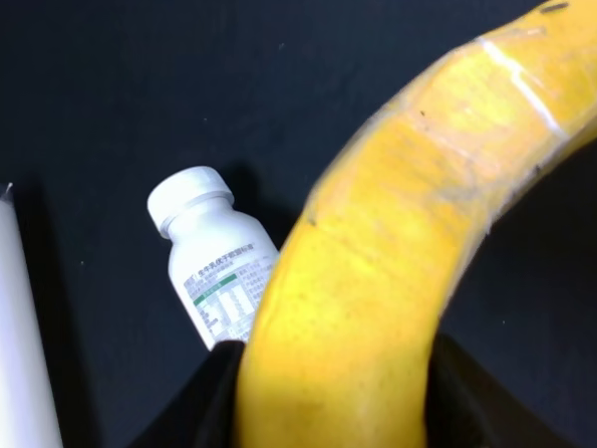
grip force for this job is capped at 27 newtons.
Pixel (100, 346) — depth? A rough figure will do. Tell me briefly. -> 314 millimeters, roughly.
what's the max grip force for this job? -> 27 newtons
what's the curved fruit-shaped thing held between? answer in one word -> gripper
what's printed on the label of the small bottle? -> it has small dark printed text with a green stripe across it.
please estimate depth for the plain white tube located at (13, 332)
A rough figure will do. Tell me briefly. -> 286 millimeters.
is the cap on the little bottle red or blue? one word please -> white
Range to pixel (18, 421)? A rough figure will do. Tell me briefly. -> Around 276 millimeters.
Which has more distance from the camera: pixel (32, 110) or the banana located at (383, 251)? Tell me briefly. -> Pixel (32, 110) sits farther back.
